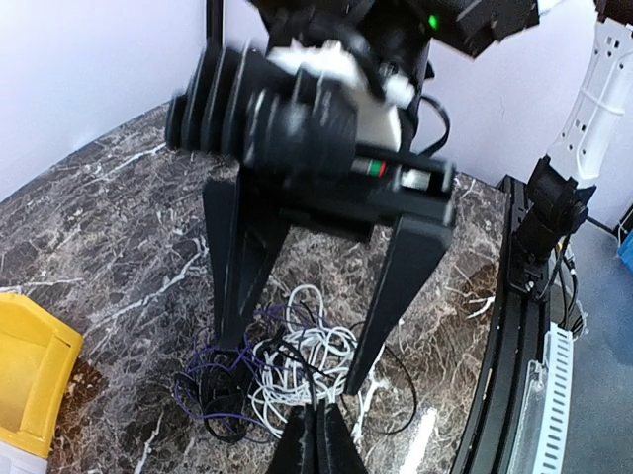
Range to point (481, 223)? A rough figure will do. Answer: 19 in from the camera.
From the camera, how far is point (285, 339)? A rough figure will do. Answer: It's 12 in away.
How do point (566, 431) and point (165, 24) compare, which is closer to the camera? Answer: Point (566, 431), by the look of it.
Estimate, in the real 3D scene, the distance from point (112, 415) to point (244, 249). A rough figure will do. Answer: It's about 9 in.
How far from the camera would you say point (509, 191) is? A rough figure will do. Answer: Point (509, 191) sits about 22 in away.
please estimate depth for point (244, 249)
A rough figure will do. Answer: It's about 6 in away.
